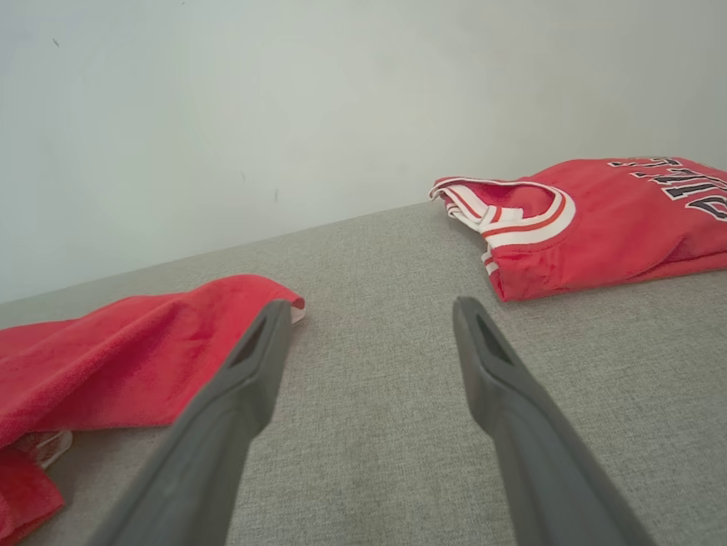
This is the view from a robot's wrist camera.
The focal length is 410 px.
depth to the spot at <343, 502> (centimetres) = 17
